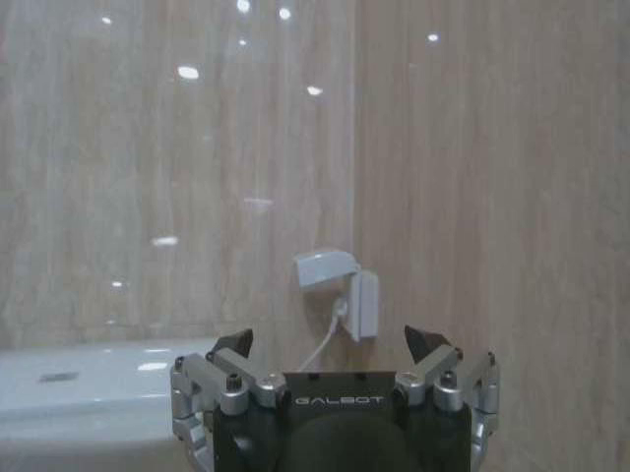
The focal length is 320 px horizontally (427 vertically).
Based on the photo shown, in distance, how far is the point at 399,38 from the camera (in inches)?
24.27

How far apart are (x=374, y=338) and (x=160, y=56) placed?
1.989 feet

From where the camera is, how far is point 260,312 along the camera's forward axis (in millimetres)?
623

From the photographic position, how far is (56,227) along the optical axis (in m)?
0.574

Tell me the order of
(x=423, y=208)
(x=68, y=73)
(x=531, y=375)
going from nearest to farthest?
(x=531, y=375) < (x=423, y=208) < (x=68, y=73)

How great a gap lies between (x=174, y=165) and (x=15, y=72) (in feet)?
0.998

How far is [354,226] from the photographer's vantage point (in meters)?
0.676

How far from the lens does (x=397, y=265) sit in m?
0.599

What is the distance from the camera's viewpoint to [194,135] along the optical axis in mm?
631

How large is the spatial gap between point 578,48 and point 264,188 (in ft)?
1.659

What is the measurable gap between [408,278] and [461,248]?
0.486 feet

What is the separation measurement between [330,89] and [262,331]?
0.411 m

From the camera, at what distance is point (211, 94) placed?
64.3cm

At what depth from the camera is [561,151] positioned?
27.8 cm

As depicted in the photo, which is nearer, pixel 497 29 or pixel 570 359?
pixel 570 359

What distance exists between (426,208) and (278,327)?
0.326 metres

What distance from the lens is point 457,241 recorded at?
1.387ft

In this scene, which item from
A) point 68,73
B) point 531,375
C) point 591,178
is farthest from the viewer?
point 68,73

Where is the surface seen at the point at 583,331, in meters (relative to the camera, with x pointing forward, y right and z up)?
(0.255, 0.217, -0.056)

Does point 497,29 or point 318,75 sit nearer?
point 497,29

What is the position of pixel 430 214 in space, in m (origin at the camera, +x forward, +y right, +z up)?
(0.490, 0.175, 0.031)

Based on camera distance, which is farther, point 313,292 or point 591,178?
point 313,292

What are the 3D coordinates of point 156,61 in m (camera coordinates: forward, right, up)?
(0.628, -0.323, 0.270)
